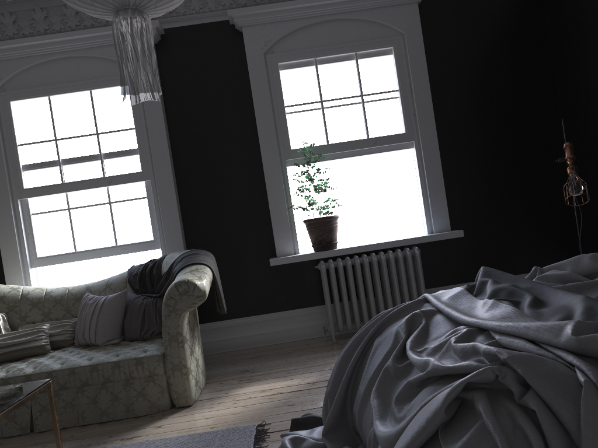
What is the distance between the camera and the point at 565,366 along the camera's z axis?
1.53 meters

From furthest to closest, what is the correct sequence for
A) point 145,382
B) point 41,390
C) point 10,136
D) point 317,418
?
1. point 10,136
2. point 145,382
3. point 317,418
4. point 41,390

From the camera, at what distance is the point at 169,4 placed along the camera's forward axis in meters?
2.32

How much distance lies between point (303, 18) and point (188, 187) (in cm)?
211

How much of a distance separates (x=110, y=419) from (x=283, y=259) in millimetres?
2181

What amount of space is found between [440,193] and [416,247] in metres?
0.67

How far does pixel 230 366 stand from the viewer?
15.8ft

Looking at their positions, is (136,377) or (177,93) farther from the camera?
(177,93)

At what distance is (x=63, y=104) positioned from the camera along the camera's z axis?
5.33 m

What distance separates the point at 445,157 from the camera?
5.54 meters

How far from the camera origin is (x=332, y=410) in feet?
8.85

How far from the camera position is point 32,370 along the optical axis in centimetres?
388

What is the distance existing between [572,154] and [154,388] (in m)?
3.78

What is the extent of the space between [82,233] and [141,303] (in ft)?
4.82

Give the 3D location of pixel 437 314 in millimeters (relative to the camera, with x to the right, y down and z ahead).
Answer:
(682, 394, 2557)

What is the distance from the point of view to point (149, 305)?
4396mm

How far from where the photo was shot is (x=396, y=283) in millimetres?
5153

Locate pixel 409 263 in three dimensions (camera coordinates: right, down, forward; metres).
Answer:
(1.10, 0.30, 5.16)

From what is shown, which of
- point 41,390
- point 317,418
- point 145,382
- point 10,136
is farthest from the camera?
point 10,136

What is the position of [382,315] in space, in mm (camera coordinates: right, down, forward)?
(476, 463, 2938)

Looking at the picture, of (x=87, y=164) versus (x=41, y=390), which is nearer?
(x=41, y=390)

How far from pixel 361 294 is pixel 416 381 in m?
3.31

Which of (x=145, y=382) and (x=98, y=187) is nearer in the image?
(x=145, y=382)
